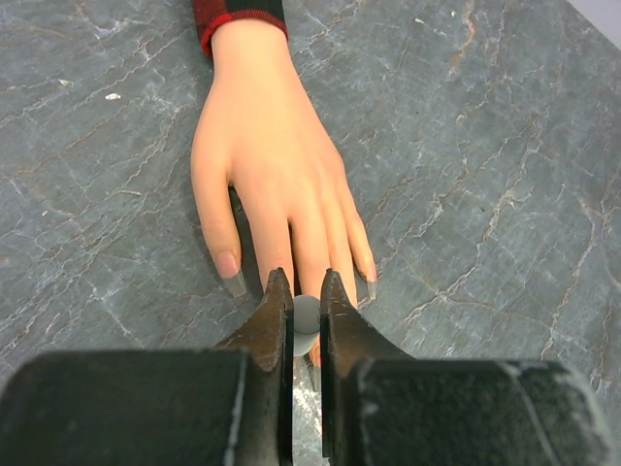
Between the spot at pixel <606, 255> and the spot at pixel <585, 339>, the one lying at greater depth is the spot at pixel <606, 255>.
Between the spot at pixel <336, 184> and the spot at pixel <329, 343>, the one lying at greater depth is the spot at pixel <336, 184>.
Between the spot at pixel <239, 33> and the spot at pixel <587, 250>, the one lying at greater depth is the spot at pixel <587, 250>.
The camera is separated from the spot at pixel <591, 345> by 24.7 cm.
The spot at pixel <585, 339> and the spot at pixel <336, 184> are 19.5 cm apart.
The distance separating the spot at pixel <591, 345> and the spot at pixel <587, 250> is roughly 7.3 cm.
